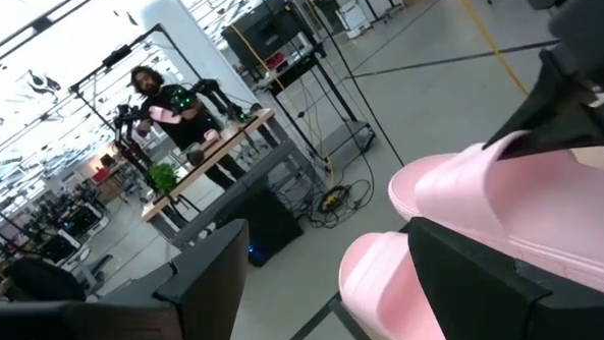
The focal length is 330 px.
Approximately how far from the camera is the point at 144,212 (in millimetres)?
2347

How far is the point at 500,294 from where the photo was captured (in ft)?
0.211

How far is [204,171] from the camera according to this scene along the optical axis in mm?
2462

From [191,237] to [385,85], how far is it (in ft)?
8.985

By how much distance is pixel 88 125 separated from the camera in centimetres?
362.5

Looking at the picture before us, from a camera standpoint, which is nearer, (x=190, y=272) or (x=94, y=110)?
(x=190, y=272)

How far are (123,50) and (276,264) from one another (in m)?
2.161

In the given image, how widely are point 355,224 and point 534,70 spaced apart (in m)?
1.650

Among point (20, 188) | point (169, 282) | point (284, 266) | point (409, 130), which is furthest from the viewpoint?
point (20, 188)

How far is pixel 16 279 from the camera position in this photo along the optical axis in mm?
3000

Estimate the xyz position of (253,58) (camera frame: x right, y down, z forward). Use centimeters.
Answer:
(-39.2, -89.2, 263.0)

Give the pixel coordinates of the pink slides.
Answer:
[497, 199]

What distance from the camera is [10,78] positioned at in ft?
10.259

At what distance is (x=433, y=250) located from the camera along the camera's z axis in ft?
0.293

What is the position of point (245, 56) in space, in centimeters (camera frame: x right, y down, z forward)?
(-44.9, -90.7, 262.6)

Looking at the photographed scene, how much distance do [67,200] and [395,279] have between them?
4.763 m

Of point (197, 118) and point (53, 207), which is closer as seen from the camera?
point (197, 118)

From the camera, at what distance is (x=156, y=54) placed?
2.936 metres
